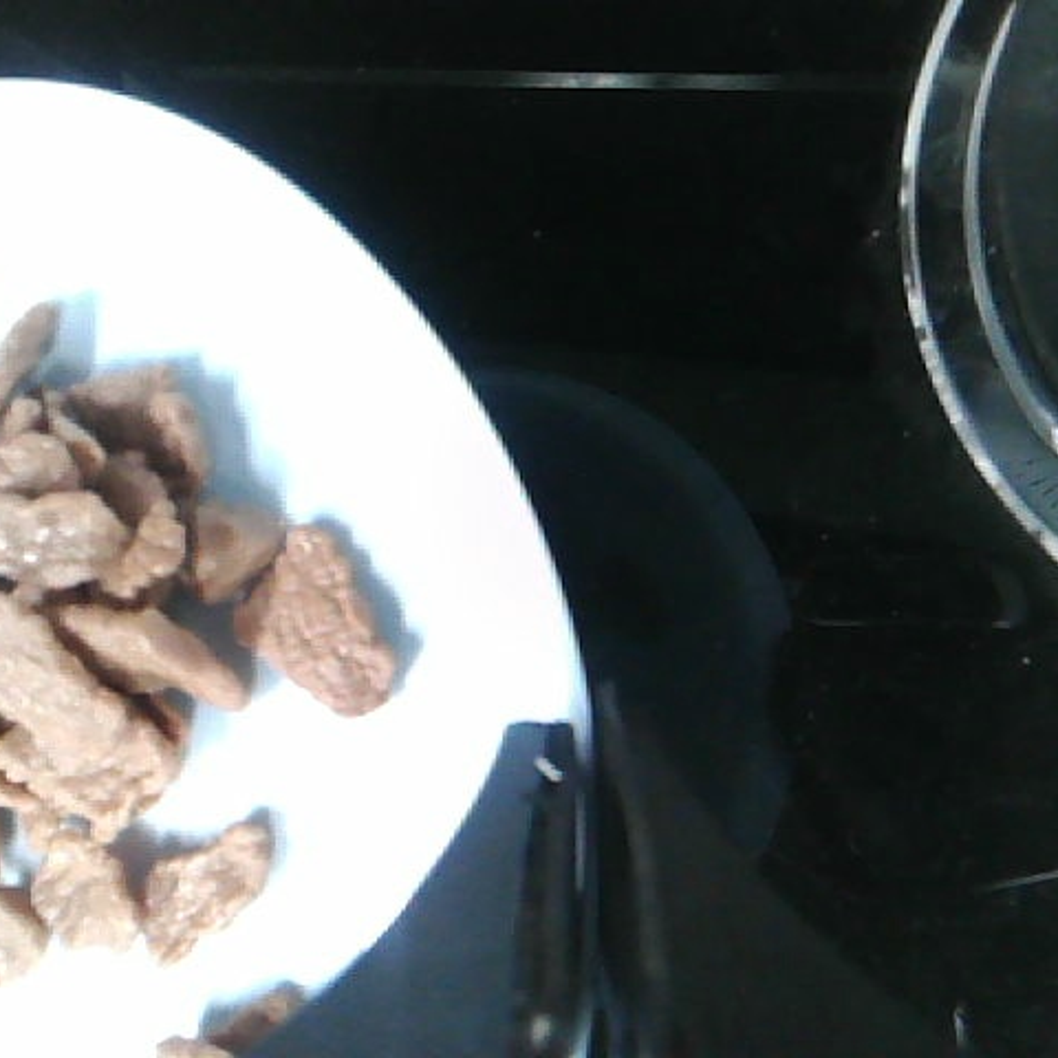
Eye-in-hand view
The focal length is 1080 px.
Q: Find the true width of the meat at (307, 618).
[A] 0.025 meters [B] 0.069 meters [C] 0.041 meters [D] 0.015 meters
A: D
